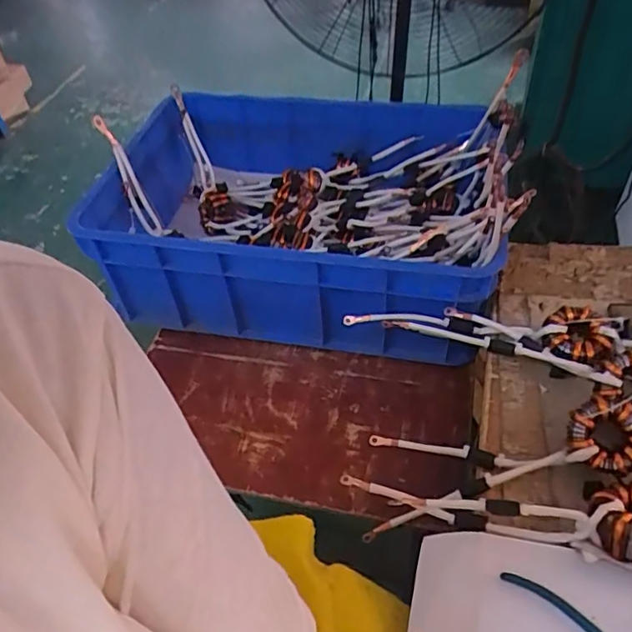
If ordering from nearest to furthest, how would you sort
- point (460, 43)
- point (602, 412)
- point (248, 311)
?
point (602, 412), point (248, 311), point (460, 43)

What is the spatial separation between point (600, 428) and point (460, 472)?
0.162 meters

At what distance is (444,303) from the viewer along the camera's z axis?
731 millimetres

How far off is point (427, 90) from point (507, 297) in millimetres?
1027

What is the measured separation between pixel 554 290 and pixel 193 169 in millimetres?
676

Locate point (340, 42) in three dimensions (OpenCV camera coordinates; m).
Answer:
(0.069, -0.769, 1.564)

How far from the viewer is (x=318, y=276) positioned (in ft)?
2.432

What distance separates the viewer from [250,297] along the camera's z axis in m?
0.798

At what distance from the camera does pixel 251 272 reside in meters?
0.757

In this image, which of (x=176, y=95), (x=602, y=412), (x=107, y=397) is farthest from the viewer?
(x=176, y=95)

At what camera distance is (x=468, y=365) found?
2.676 ft

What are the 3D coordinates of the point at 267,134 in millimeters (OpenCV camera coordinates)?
(-93, -345, 1061)

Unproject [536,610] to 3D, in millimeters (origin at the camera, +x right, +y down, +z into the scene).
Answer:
(196, 262, 495)

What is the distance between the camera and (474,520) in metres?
0.559

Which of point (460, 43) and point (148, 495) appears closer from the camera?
point (148, 495)

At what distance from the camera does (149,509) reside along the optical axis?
20.9 centimetres

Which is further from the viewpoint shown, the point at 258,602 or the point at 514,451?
the point at 514,451

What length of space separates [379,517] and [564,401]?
0.263 m

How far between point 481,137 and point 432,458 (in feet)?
1.876

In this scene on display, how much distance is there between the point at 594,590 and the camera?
49.8 cm

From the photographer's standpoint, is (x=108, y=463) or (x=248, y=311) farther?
(x=248, y=311)

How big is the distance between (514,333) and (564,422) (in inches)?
5.04

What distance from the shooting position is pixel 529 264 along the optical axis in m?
0.822
